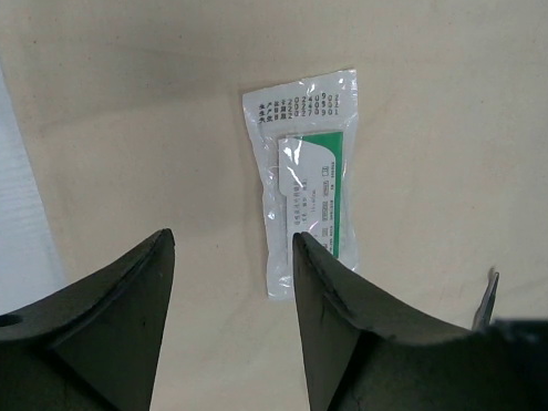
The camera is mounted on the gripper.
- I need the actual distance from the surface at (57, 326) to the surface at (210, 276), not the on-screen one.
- 7.4 inches
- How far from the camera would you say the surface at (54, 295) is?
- 3.5 inches
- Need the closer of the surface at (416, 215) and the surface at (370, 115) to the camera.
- the surface at (370, 115)
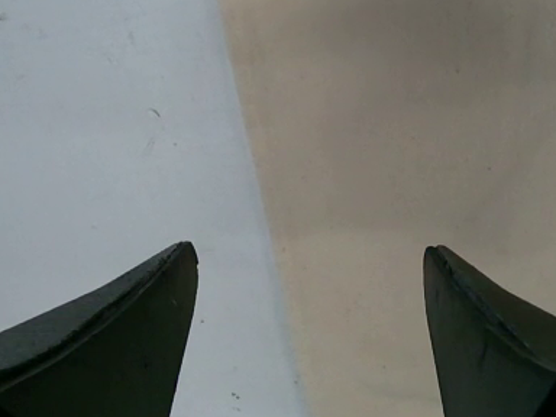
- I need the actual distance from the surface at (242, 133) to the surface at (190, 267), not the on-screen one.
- 3.7 inches
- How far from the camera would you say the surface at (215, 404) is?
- 12.6 inches
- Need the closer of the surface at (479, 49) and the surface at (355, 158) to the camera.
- the surface at (479, 49)
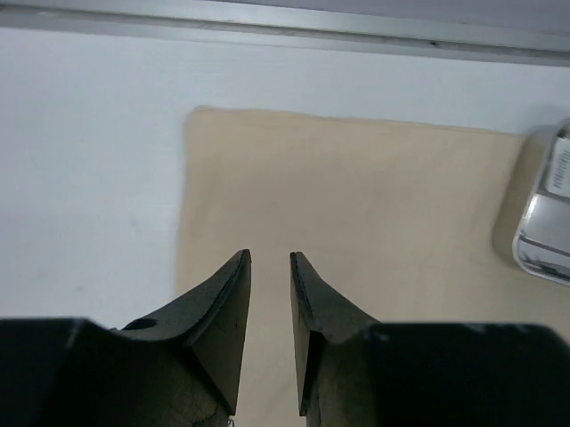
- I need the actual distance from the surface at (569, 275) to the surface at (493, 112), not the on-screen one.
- 7.6 inches
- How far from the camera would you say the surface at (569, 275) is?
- 14.7 inches
